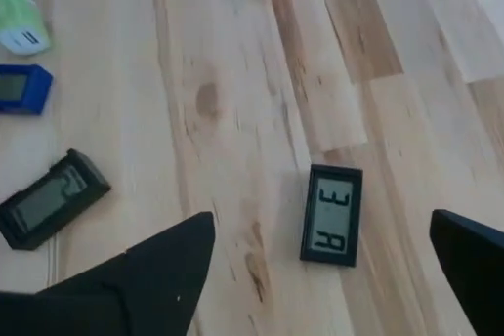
How far is the digit display at column 3, row 86 from my fingertips? Give it in meters. Round it. Reply in plain English.
The gap from the gripper tips to the digit display at column 3, row 86 is around 0.27 m.

